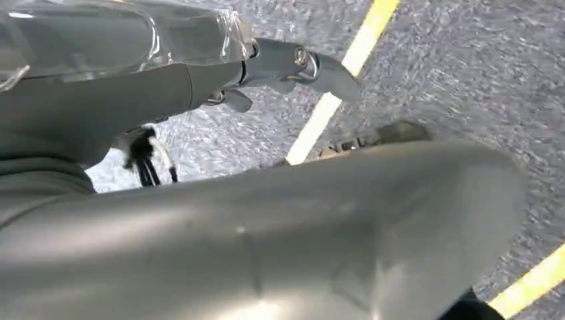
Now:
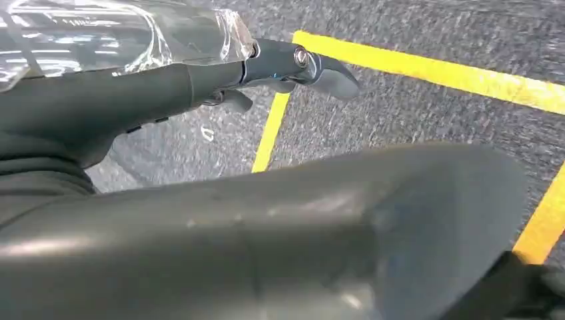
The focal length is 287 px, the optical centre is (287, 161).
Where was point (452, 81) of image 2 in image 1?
out of view
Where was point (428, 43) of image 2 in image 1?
out of view
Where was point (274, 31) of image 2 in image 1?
out of view
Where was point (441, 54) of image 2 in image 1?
out of view
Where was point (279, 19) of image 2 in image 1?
out of view
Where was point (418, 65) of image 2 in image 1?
out of view
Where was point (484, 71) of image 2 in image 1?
out of view
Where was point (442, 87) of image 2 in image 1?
out of view
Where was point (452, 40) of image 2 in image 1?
out of view
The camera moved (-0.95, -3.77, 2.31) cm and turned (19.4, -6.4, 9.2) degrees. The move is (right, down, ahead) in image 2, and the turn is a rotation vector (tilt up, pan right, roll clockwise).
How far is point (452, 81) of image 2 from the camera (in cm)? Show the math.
Same point in image 1: out of view, so can't triangulate
Depth by eye: about 48.2 cm
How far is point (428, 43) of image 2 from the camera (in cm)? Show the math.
Same point in image 1: out of view, so can't triangulate
Depth by eye: about 50.3 cm
